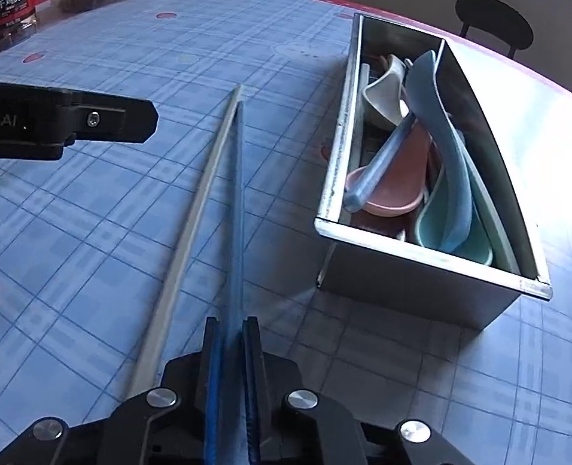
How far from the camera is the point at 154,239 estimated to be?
0.155 m

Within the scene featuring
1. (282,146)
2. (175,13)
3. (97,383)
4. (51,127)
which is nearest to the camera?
(51,127)

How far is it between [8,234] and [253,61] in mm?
232

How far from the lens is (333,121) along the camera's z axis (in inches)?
9.28

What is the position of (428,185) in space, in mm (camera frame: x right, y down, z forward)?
(75, -24, 181)

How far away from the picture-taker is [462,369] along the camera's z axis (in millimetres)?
133

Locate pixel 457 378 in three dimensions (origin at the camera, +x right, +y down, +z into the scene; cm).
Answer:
(7.2, 5.8, 13.1)

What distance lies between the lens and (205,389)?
8.0cm

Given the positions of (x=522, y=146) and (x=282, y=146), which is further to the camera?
(x=522, y=146)

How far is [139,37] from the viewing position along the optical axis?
0.312 m

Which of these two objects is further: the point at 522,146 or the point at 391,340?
the point at 522,146

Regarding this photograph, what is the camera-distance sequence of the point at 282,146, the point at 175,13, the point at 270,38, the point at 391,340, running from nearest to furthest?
the point at 391,340
the point at 282,146
the point at 270,38
the point at 175,13

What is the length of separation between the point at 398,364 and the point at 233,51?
28.3cm

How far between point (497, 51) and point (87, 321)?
1308 millimetres

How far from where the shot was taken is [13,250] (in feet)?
0.457

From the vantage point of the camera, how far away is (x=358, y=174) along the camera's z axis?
158 mm

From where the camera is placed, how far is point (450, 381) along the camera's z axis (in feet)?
0.425

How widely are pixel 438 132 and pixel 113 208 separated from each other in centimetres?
17.6

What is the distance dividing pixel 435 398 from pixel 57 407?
5.53 inches

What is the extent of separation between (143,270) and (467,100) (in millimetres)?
232

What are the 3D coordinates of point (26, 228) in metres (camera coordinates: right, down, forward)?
(-0.126, -0.002, 0.148)

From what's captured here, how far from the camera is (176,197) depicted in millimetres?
174

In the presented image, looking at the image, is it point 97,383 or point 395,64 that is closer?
point 97,383
